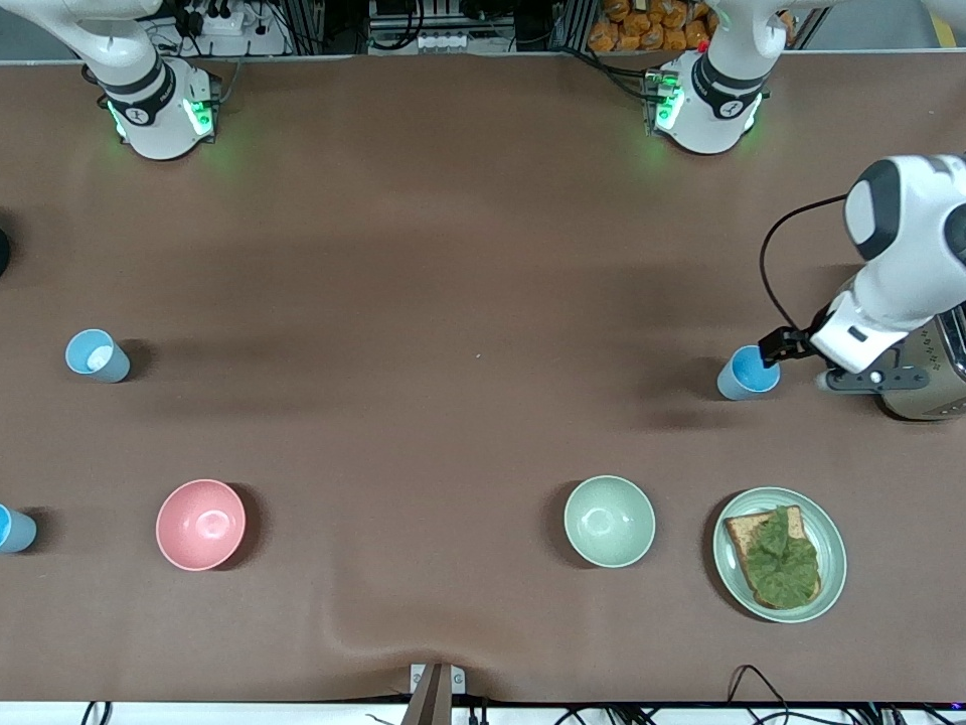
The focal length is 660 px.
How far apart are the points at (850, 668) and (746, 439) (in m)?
0.35
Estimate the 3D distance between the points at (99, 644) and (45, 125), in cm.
98.8
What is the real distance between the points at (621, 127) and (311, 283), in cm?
66.9
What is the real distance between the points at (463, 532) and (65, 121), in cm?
110.8
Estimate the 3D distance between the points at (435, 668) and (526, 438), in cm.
37.0
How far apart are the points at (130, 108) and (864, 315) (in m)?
1.15
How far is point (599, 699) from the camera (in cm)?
94.0
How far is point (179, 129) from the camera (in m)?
1.24
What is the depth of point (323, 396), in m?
1.11
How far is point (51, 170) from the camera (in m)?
1.28
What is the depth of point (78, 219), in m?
1.24
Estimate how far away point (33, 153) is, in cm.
129.1
